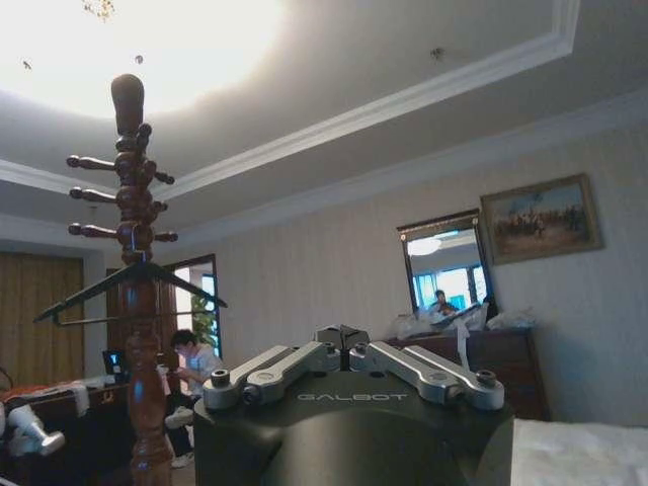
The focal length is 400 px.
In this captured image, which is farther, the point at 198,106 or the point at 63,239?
the point at 63,239

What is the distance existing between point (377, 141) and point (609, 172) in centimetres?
182.1

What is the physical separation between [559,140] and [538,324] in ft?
5.018

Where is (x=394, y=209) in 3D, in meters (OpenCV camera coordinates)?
(0.734, -0.361, 3.880)

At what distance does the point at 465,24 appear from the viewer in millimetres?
2242

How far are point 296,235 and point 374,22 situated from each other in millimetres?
2565

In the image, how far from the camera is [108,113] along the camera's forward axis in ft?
8.736

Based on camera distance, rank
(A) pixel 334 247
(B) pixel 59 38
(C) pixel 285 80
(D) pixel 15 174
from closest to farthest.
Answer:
(B) pixel 59 38
(C) pixel 285 80
(D) pixel 15 174
(A) pixel 334 247

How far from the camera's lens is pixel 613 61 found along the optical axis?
256.5cm

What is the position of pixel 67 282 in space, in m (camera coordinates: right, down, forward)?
(-3.259, 0.479, 5.090)

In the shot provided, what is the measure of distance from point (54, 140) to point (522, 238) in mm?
3759

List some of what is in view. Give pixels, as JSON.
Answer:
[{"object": "wire hanger", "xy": [131, 276]}, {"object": "clothes hanger", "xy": [135, 253]}]

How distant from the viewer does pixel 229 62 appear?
2.329m

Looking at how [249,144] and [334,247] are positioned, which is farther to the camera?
[334,247]

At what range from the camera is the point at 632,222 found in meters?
2.958

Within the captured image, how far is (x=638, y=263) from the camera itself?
291.1cm

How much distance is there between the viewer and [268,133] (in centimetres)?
321.8

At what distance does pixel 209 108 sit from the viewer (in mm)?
2774
